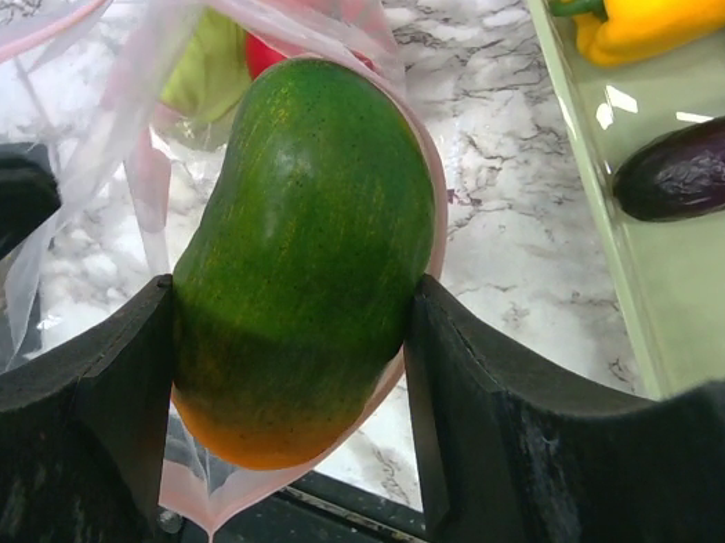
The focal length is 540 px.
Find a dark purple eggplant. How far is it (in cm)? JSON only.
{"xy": [702, 167], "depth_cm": 24.2}
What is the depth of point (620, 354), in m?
0.30
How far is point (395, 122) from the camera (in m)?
0.12
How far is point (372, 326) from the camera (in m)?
0.12
